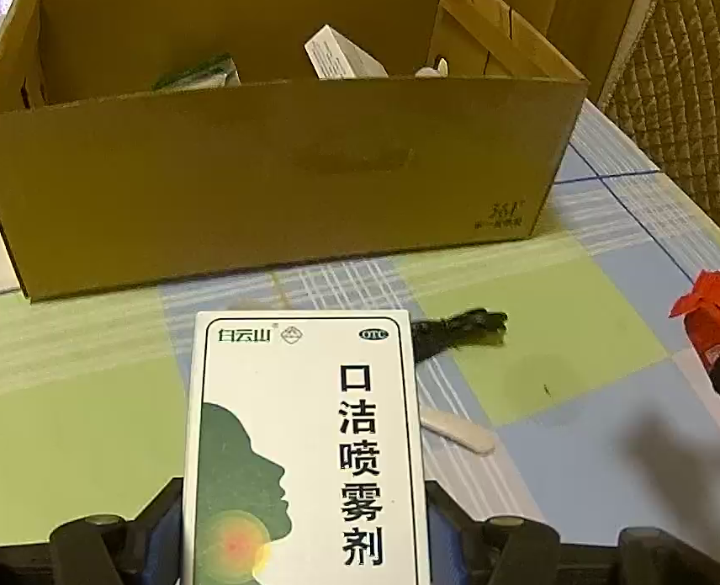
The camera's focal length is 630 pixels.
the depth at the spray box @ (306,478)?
around 122 mm

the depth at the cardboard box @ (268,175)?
around 313 mm

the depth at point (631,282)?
around 414 mm

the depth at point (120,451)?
around 279 mm

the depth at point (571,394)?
around 342 mm

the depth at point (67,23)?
around 401 mm

